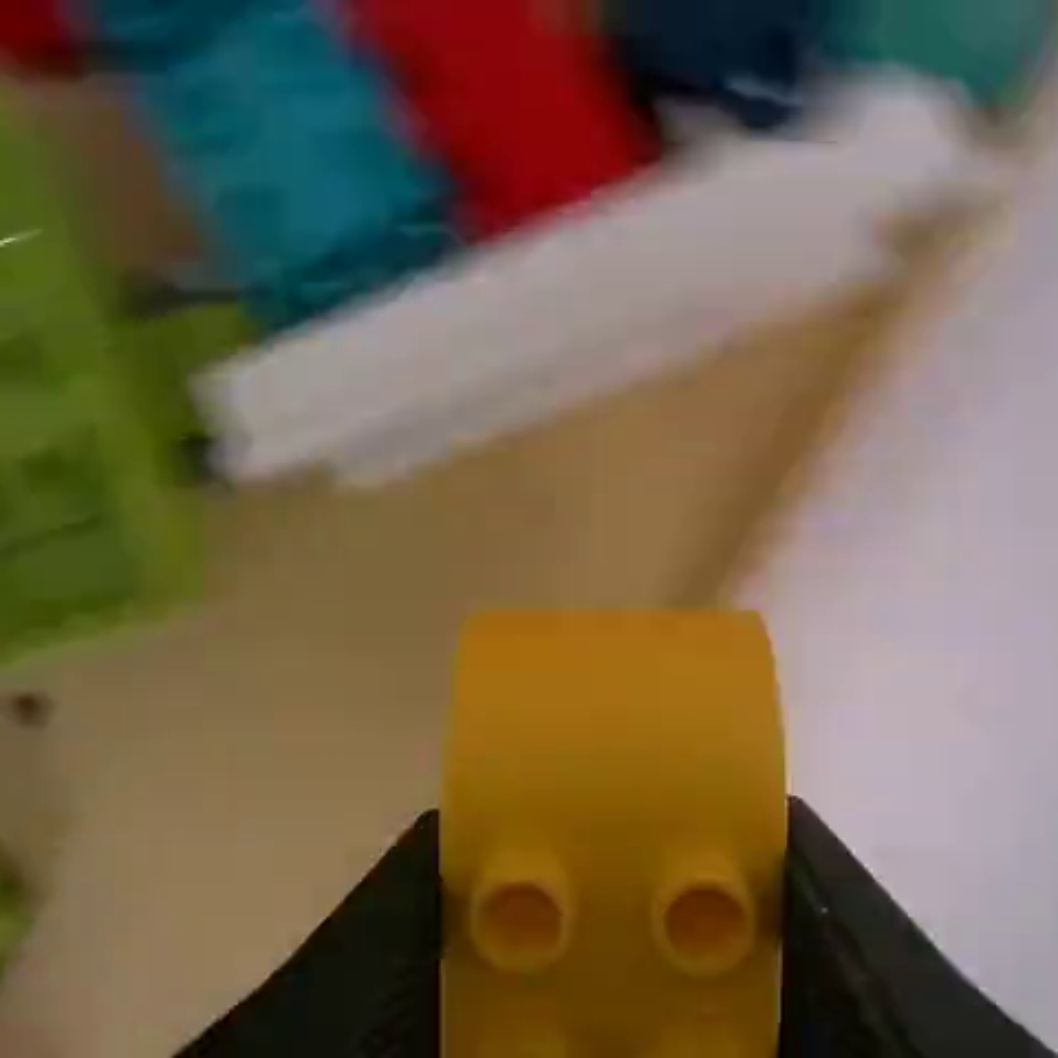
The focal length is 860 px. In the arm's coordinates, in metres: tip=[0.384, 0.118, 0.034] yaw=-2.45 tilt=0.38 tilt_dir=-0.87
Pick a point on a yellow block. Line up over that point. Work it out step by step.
Yellow block: pixel (613, 739)
Where the gripper would land: (613, 849)
Gap right in the image ~ 0.001 m
Gap up in the image ~ 0.016 m
Image right, in the arm's axes = (cos(yaw), sin(yaw)) = (cos(-2.45), sin(-2.45)) = (-0.770, -0.638)
Image up, in the arm's axes = (-sin(yaw), cos(yaw)) = (0.638, -0.770)
Move = gap right * image right + gap up * image up = 0.001 * (-0.770, -0.638) + 0.016 * (0.638, -0.770) = (0.009, -0.013) m
Goal = tip + move = (0.384, 0.118) + (0.009, -0.013) = (0.393, 0.105) m
Length of the move = sqrt(0.009**2 + (-0.013)**2) = 0.016 m
Lined up before the move (within 0.02 m)? 0.016 < 0.02, so yes
